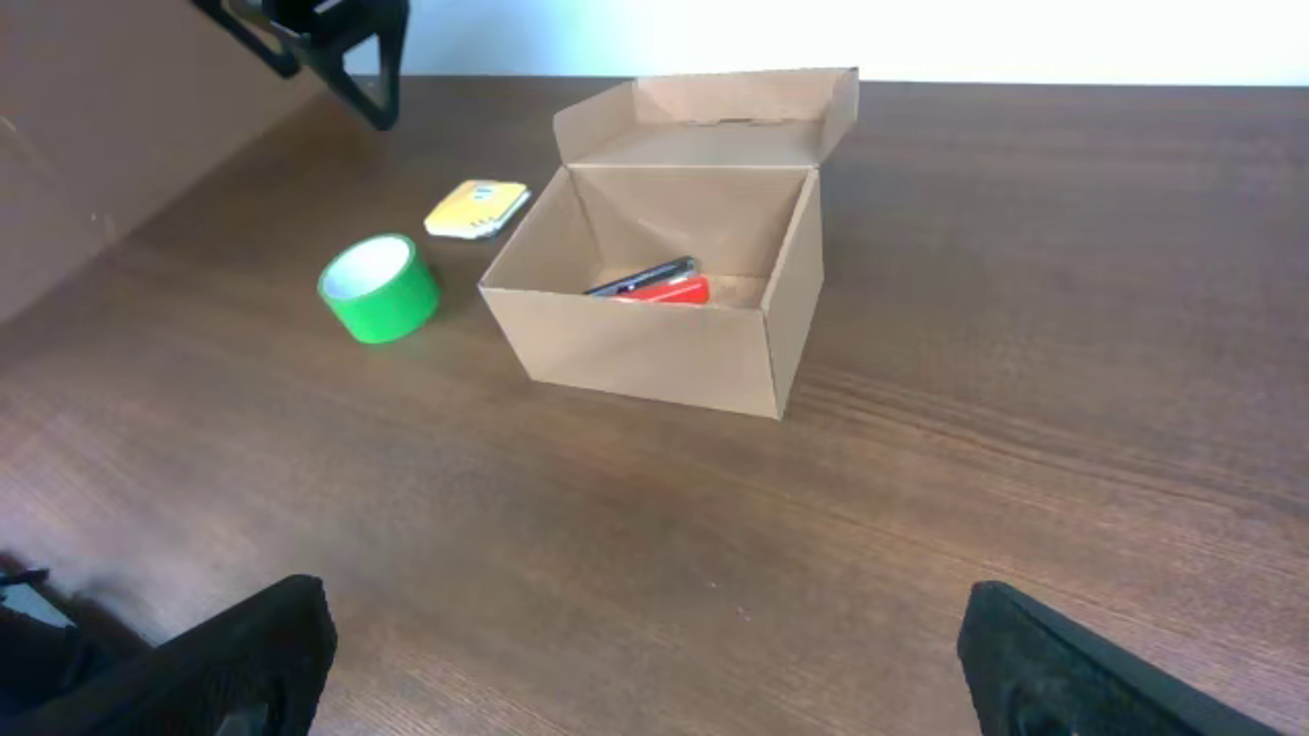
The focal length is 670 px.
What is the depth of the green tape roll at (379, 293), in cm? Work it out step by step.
Actual size: about 8.6 cm
Opposite edges: (337, 318), (423, 261)
Size in pixels = sqrt((423 - 337)^2 + (318 - 261)^2) = 103 px
Depth = focal length * actual size / size in pixels = 670 * 8.6 / 103 = 55.9 cm
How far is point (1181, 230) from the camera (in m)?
0.457
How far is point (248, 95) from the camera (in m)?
0.952
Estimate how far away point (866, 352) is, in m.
0.451
